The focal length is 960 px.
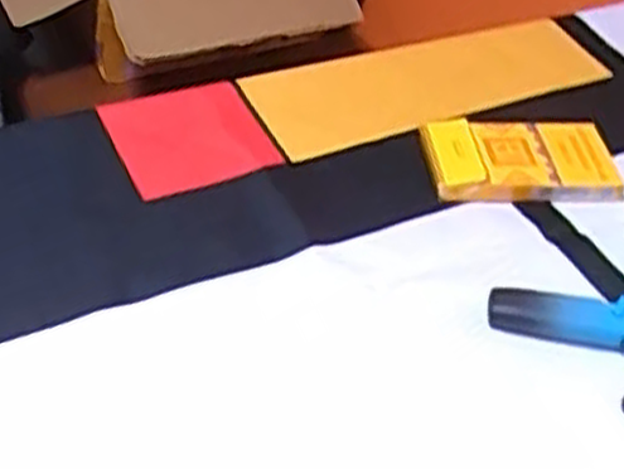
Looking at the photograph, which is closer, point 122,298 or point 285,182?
point 122,298

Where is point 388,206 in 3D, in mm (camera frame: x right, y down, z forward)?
(41, -15, 517)

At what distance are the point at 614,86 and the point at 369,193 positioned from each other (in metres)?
0.222

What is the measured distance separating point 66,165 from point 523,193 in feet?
0.815

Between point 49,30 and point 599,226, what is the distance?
2.404 feet

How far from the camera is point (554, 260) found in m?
0.505

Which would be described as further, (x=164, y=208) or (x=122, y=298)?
(x=164, y=208)

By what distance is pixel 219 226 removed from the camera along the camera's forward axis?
0.496 meters

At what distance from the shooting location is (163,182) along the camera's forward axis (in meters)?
0.516

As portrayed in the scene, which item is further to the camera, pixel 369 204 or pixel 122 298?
pixel 369 204

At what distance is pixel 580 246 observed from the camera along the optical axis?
52.0 centimetres

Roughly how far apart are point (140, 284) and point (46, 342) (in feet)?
0.173

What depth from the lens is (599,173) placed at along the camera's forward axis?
1.765 feet

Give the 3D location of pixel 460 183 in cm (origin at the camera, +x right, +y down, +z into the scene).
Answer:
(7.9, -2.7, 51.9)

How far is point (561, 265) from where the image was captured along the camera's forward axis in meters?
0.506

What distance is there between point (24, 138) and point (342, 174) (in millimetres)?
178

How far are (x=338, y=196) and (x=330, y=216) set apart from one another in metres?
0.020

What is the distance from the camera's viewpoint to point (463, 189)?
0.521m

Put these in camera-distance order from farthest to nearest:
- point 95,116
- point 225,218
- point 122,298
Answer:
point 95,116 > point 225,218 > point 122,298

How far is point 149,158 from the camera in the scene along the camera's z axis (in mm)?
526

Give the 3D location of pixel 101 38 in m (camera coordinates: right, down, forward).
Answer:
(-0.234, -0.218, 1.065)

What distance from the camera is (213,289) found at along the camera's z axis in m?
0.465

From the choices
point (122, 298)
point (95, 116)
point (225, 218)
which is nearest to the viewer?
point (122, 298)
